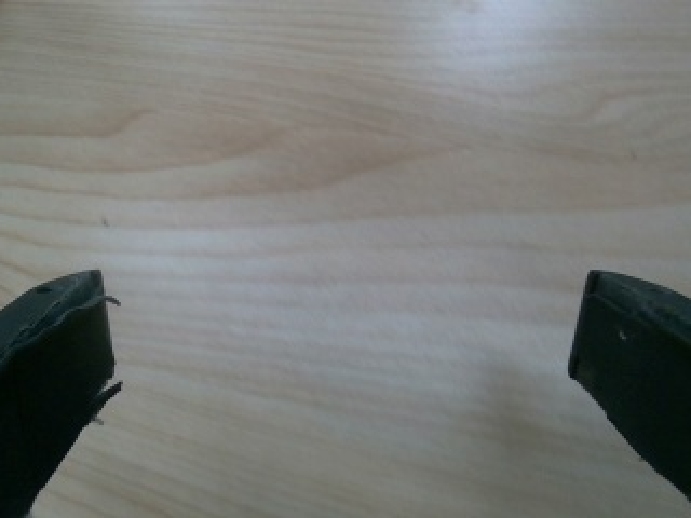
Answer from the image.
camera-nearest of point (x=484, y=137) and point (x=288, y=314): Point (x=288, y=314).
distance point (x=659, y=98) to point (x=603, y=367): 10.7 cm.
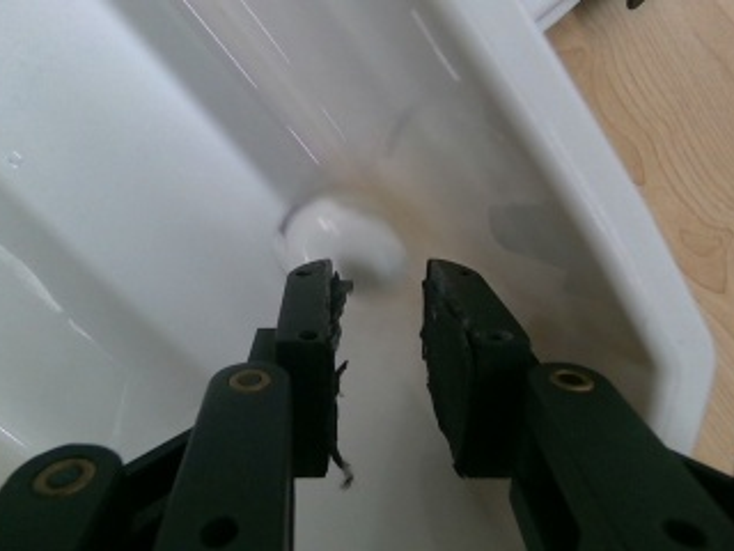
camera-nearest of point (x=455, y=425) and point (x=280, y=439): Point (x=280, y=439).
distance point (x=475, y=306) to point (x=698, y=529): 4.4 cm.
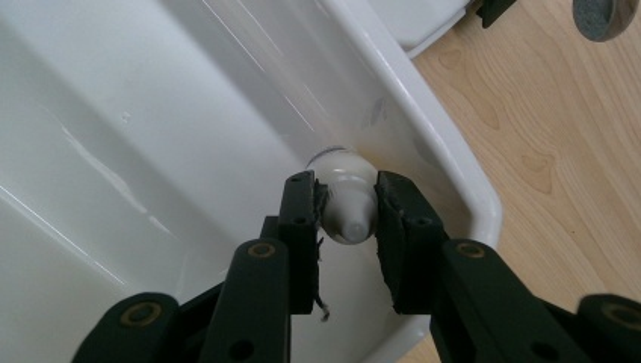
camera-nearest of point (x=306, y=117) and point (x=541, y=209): Point (x=306, y=117).
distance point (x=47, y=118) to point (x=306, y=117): 14.1 cm.
